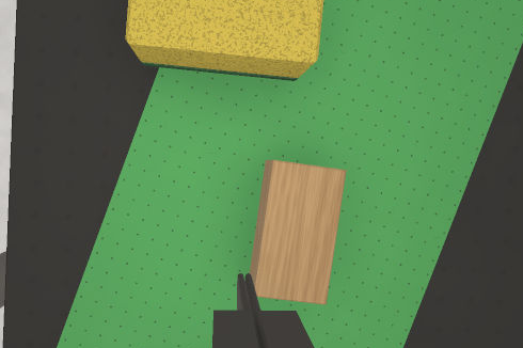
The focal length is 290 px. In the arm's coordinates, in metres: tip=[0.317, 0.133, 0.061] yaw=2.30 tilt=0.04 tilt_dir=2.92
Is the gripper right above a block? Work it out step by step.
Block: pixel (296, 231)
Where the gripper would land: (236, 264)
Gap right in the image ≈ 0.032 m
Gap up in the image ≈ 0.028 m
Image right, in the arm's axes = (cos(yaw), sin(yaw)) = (cos(2.30), sin(2.30)) = (-0.666, 0.746)
Image up, in the arm's axes = (-sin(yaw), cos(yaw)) = (-0.746, -0.666)
Move = gap right · image right + gap up · image up = 0.032 · (-0.666, 0.746) + 0.028 · (-0.746, -0.666) = (-0.042, 0.005) m
Goal = tip + move = (0.317, 0.133) + (-0.042, 0.005) = (0.275, 0.138) m
Distance to move = √((-0.042)² + 0.005²) = 0.042 m
Lined up (within 0.02 m)? 0.042 ≥ 0.02, so no
